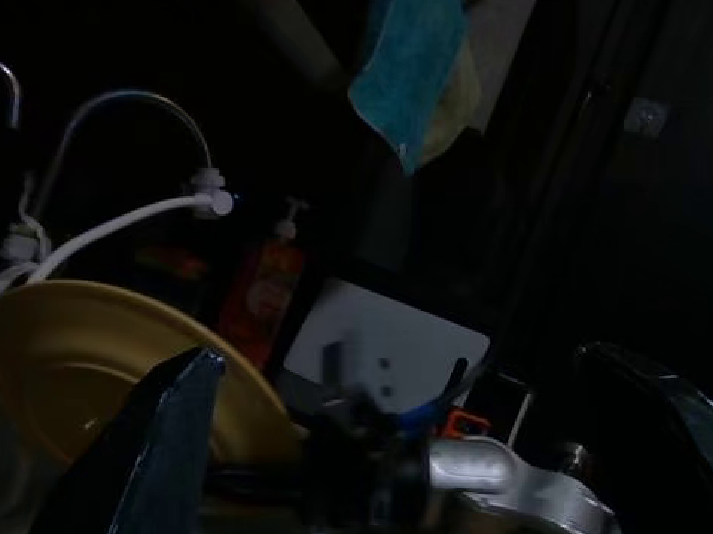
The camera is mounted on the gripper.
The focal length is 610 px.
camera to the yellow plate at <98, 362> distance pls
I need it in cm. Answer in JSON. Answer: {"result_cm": 33.6}
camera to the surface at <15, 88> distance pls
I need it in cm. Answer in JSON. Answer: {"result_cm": 36.6}
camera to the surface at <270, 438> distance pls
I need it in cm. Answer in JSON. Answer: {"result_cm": 34.5}
